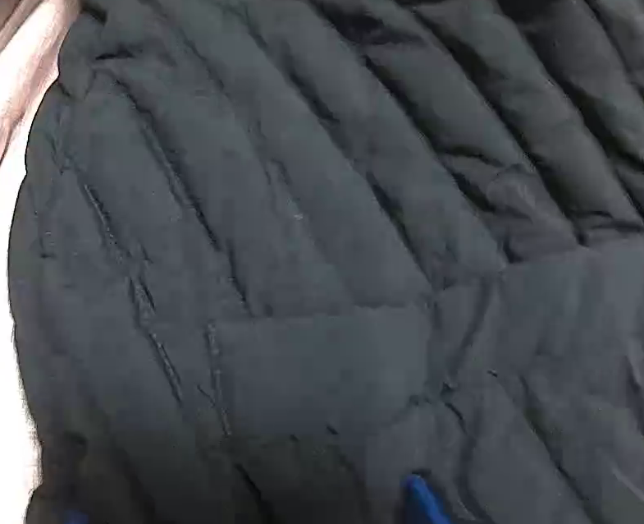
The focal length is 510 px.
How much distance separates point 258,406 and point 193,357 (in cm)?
1.9

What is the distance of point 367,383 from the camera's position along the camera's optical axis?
0.110 m

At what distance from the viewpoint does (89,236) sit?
114 mm

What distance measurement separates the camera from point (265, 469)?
10.3cm

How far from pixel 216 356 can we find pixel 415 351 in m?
0.046

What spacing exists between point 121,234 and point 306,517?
80 millimetres

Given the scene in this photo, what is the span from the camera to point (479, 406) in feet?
0.380

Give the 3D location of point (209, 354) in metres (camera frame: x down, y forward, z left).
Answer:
(0.021, 0.109, 0.025)

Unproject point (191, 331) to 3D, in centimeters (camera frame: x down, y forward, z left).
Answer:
(1.5, 11.1, 3.0)

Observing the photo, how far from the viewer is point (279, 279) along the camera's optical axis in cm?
11.2

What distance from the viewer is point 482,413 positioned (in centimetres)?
11.6

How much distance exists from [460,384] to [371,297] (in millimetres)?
31

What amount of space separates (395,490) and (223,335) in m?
0.053

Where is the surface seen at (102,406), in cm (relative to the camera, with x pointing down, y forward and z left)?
(3.3, 10.5, 5.1)

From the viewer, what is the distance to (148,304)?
0.368 ft

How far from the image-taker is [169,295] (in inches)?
4.42

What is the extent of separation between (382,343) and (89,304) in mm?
70

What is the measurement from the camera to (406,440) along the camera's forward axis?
0.356ft
